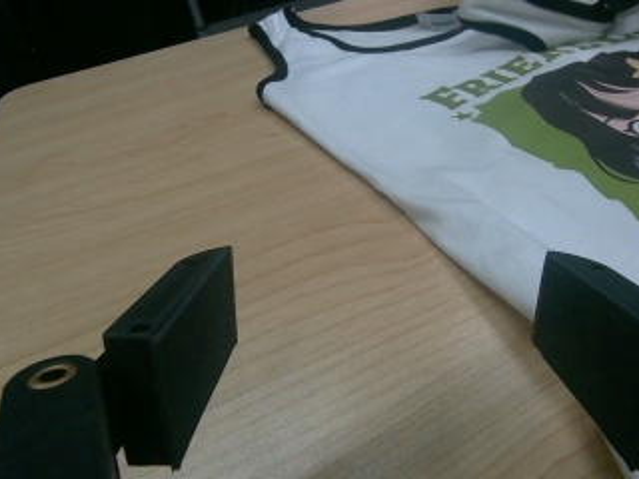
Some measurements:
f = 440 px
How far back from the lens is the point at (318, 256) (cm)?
Roughly 18.1 cm.

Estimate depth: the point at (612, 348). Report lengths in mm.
It's about 70 mm away.

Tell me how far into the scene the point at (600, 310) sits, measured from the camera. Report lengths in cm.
Roughly 7.3 cm from the viewpoint.

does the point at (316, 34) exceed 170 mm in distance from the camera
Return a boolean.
true

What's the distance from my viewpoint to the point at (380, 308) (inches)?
Close to 6.1 in.

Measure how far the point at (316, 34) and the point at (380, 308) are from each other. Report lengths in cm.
I'd say 30.4 cm.

